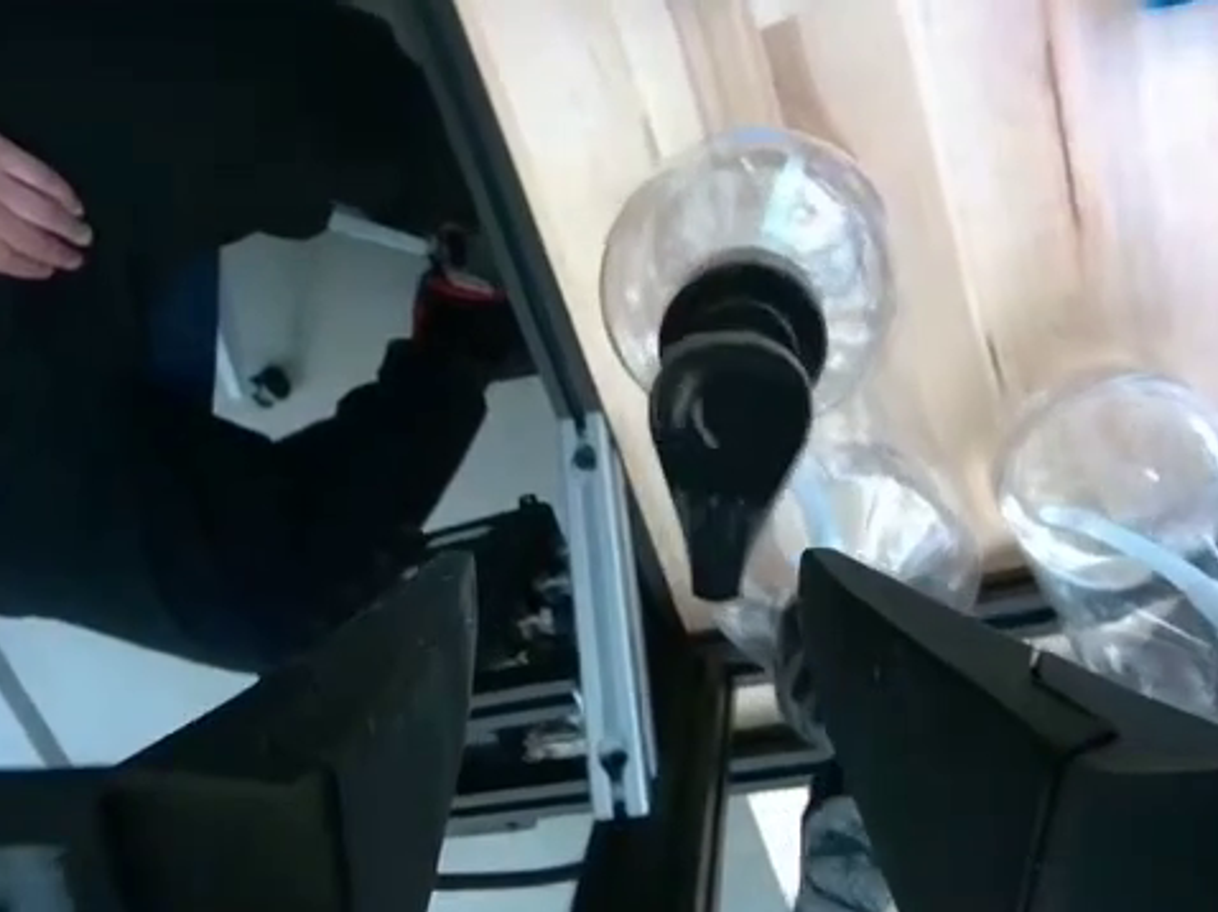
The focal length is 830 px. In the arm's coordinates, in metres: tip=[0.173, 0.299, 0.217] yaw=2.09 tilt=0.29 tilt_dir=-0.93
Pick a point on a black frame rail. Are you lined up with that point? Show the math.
Black frame rail: pixel (510, 235)
Spot straight below the gripper: (777, 281)
Offset right in the picture ≈ -0.103 m
Offset up in the picture ≈ 0.013 m
Picture right, in the arm's axes = (cos(yaw), sin(yaw)) = (cos(2.09), sin(2.09)) = (-0.496, 0.868)
Picture up, in the arm's axes = (-sin(yaw), cos(yaw)) = (-0.868, -0.496)
Move = offset right × picture right + offset up × picture up = -0.103 × (-0.496, 0.868) + 0.013 × (-0.868, -0.496) = (0.040, -0.096) m
Target = tip + move = (0.173, 0.299) + (0.040, -0.096) = (0.213, 0.203) m
Distance to move = √(0.040² + (-0.096)²) = 0.104 m
Lined up (within 0.02 m)? 0.104 ≥ 0.02, so no
